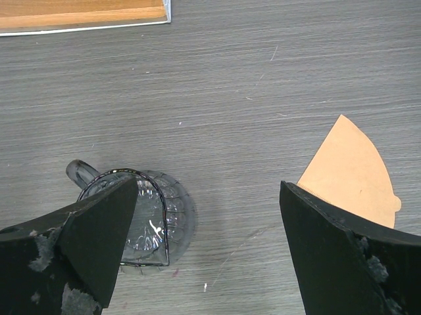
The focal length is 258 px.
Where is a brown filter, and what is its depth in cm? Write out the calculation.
Location: (352, 174)
Edge pixels: (318, 149), (400, 200)
Span in the image = √((400 - 318)² + (200 - 149)²) = 97 px
True span ≈ 10.8 cm
Distance from the camera = focal length × true span / span in the image = 258 × 10.8 / 97 = 28.7 cm
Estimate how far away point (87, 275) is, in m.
0.093
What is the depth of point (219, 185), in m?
0.305
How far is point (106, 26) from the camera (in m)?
0.376
